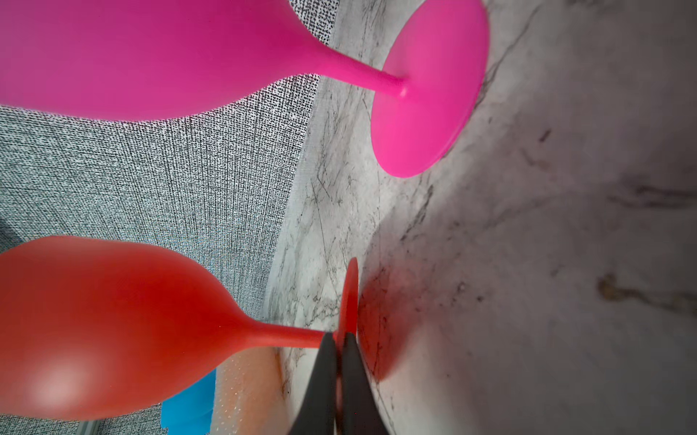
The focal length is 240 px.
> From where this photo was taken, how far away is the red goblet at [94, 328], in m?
The depth is 0.08 m.
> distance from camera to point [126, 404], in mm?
It's about 88 mm away.
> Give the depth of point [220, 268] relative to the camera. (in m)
About 0.61 m.
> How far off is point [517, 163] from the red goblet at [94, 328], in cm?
Straight line: 14 cm.
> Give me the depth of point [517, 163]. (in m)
It's about 0.07 m away.
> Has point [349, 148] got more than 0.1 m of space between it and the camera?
yes
